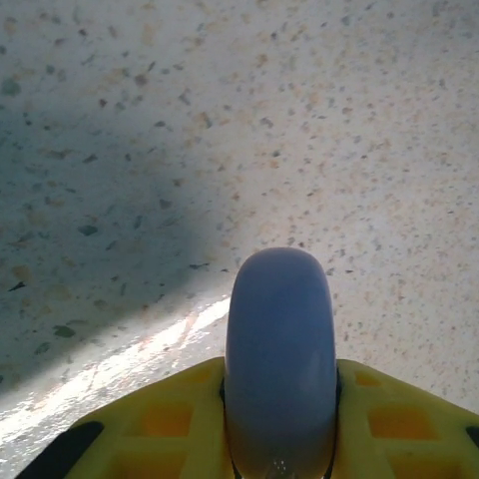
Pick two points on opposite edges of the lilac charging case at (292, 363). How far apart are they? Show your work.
Actual size ≈ 2.0 cm
Edges: (225, 363), (336, 363)
Size in pixels = 336 - 225 = 111 px
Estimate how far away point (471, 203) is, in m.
0.228
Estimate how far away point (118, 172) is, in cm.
10.0
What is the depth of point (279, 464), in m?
0.064
